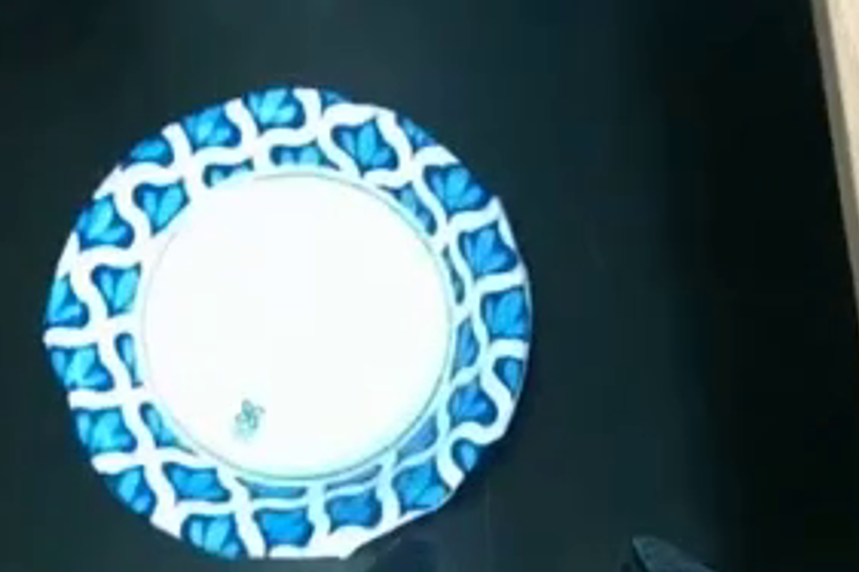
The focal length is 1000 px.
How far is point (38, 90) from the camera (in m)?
0.44
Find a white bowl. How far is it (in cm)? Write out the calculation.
Pixel: (285, 322)
Endpoints: (119, 495), (454, 160)
Size in pixels = sqrt((454 - 119)^2 + (495 - 160)^2) = 474 px
Physical size ≈ 18.2 cm
Distance from the camera = focal length * physical size / size in pixels = 1000 * 18.2 / 474 = 38.4 cm
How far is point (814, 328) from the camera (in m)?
0.42
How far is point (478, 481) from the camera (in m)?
0.42
